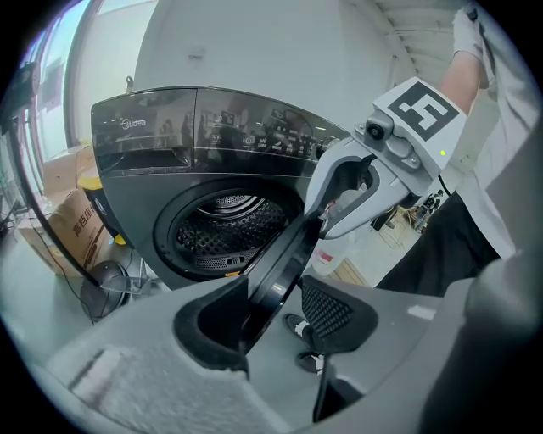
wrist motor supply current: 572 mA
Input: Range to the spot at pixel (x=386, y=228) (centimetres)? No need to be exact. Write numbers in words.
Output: One hundred seventy-six centimetres
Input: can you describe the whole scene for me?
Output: a dark washing machine stands in a bright room with pale walls, its round door hanging open. on the right someone in a white top and dark pants holds a white gripper with a black and white square marker, and cardboard boxes sit on the left. the jaws of the gripper carrying the camera show at the bottom.
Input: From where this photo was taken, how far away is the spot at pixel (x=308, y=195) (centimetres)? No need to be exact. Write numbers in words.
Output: Fifteen centimetres
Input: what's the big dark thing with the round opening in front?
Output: it's a front-loading washing machine.
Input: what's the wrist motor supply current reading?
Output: 572 mA
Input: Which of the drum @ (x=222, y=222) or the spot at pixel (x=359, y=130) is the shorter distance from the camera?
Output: The spot at pixel (x=359, y=130)
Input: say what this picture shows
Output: a gripper's view of a dark front-loading washing machine with its door open, and a person holding another white gripper beside it.
